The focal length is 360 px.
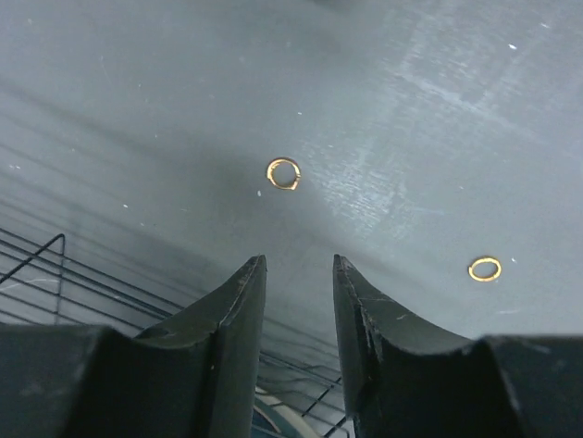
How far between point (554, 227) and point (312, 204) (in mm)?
161

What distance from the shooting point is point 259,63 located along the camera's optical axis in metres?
0.208

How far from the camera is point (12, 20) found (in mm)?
215

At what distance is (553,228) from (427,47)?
5.79 inches

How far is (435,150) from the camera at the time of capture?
8.64 inches

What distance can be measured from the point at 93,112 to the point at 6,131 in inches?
2.88

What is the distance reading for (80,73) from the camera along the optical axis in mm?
226

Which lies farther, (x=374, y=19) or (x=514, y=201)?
(x=514, y=201)

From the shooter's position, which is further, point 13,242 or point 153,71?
point 13,242

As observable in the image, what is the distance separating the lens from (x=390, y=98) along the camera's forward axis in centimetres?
20.7

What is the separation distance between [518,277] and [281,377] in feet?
0.756

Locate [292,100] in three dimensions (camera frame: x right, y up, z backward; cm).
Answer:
(0.1, 7.1, -21.6)

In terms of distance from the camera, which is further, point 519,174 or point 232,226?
point 232,226

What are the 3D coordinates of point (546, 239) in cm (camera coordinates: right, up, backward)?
(17.2, -1.4, -24.0)

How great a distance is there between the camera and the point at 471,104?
20.2 cm

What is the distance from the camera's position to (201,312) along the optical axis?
88 millimetres

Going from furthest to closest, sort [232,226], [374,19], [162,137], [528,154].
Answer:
1. [232,226]
2. [162,137]
3. [528,154]
4. [374,19]

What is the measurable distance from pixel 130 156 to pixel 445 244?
0.230m

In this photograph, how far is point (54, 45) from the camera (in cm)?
21.9

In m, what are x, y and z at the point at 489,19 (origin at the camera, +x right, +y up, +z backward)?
(0.101, 0.101, -0.180)

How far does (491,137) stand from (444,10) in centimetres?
7.6

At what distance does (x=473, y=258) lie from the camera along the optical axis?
256mm

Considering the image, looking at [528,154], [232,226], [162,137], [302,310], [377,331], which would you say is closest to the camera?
[377,331]
